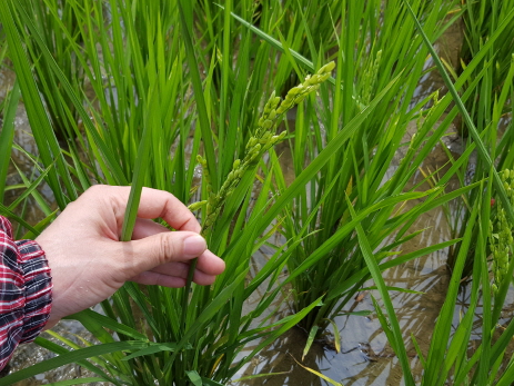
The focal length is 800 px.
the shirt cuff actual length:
80 millimeters
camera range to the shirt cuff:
639 millimeters
